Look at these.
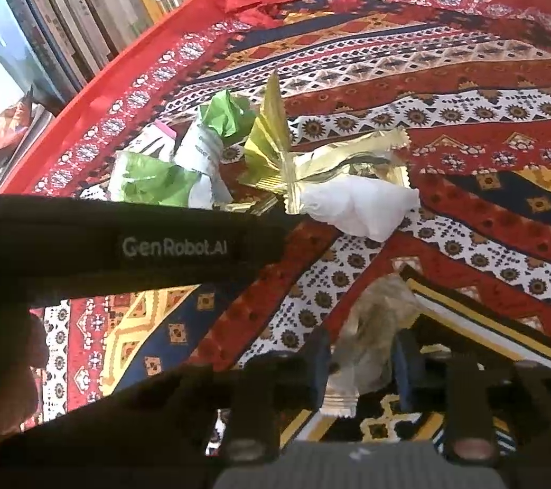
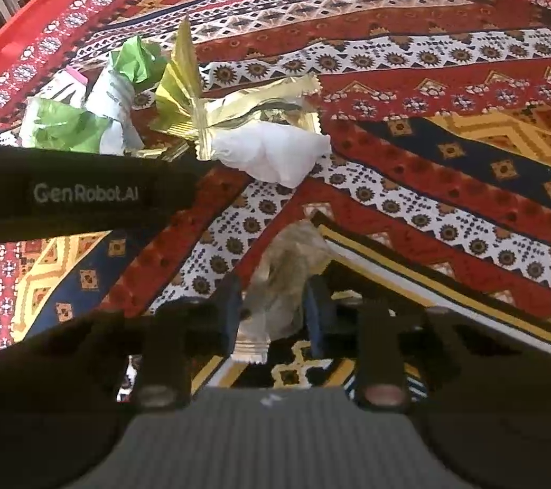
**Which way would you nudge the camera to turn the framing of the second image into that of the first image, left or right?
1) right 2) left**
2)

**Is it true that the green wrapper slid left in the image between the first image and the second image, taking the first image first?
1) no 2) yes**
2)

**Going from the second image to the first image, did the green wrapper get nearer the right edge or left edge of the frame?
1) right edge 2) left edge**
1)

